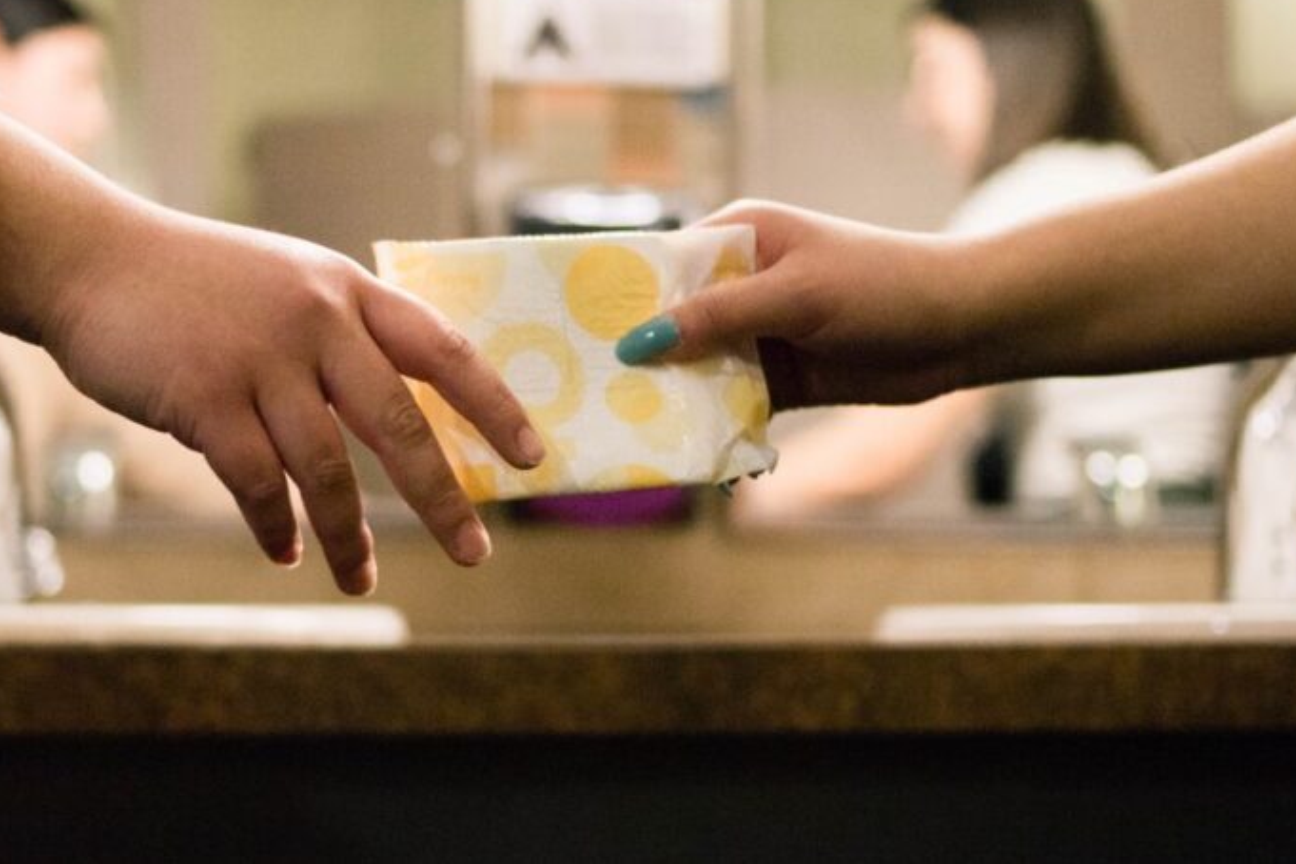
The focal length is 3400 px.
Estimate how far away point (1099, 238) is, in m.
0.97
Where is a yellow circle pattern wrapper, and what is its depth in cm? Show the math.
Location: (577, 364)
Edge pixels: (377, 267), (762, 432)
Size in the image = √((762 − 377)² + (432 − 267)²) = 419 px
Physical size ≈ 11.0 cm
Depth = focal length × physical size / size in the image = 3400 × 11.0 / 419 = 89.3 cm
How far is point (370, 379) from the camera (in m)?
0.90
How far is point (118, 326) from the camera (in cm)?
91.0
